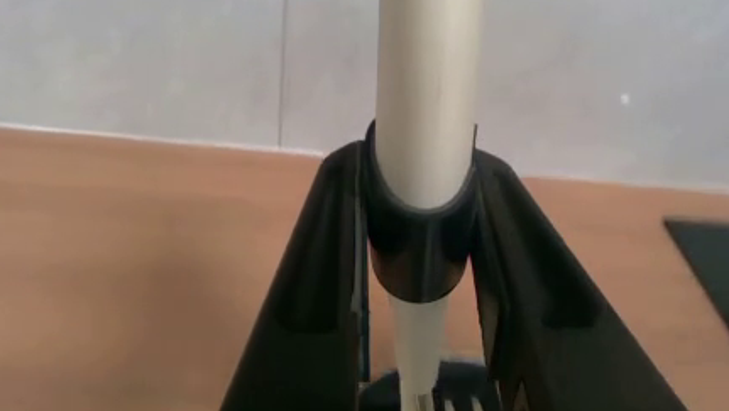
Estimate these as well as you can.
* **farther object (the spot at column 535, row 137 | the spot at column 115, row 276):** the spot at column 535, row 137
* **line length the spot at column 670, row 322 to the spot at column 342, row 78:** 48 cm
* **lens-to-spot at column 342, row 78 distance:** 69 cm
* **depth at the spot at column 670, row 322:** 59 cm
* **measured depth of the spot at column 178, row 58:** 66 cm
